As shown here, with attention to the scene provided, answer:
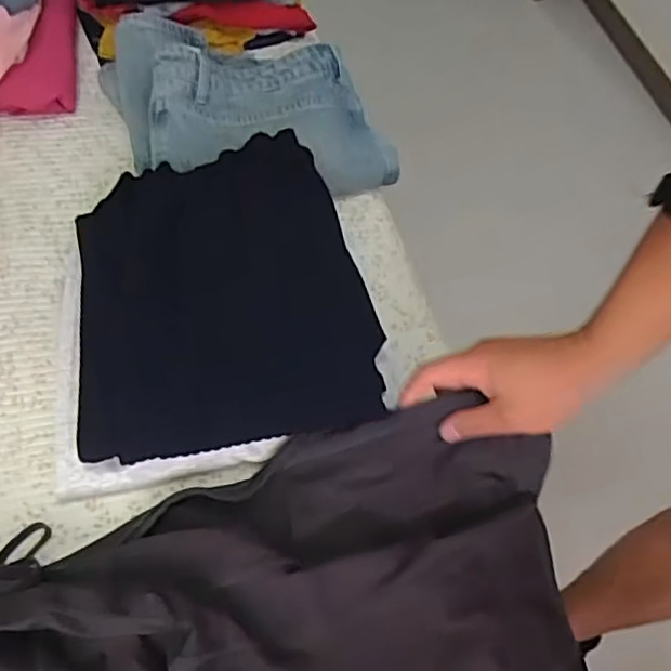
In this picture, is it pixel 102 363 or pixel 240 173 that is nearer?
pixel 102 363

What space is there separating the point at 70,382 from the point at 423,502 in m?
0.327

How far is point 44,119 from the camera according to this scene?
783 mm

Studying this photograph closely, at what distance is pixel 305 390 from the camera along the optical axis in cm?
59.7

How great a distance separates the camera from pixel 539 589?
1.960 ft

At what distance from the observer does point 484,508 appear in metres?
0.625

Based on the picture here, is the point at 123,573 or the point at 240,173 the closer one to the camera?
the point at 123,573

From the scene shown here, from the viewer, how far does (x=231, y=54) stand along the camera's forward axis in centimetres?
86.8

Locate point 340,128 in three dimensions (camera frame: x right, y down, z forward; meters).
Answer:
(0.000, -0.233, 0.798)

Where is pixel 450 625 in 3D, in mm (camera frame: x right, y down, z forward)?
(90, 236, 563)

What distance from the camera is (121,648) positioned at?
1.573 ft

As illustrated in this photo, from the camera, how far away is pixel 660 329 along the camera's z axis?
1.619 ft

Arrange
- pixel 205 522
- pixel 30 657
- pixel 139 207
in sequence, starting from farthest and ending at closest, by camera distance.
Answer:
pixel 139 207, pixel 205 522, pixel 30 657

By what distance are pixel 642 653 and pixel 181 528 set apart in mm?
1083

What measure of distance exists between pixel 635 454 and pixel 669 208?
1.970 feet

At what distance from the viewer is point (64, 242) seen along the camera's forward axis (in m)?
0.710

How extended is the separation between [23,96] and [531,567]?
71.9cm

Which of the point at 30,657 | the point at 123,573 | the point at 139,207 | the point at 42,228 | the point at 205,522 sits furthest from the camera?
the point at 42,228

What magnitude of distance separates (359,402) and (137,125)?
0.398m

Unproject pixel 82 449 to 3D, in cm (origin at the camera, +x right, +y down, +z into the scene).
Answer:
(-20.5, 9.3, 52.5)

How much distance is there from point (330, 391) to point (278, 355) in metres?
0.056

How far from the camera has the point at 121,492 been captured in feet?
1.884

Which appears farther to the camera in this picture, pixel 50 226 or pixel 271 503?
pixel 50 226
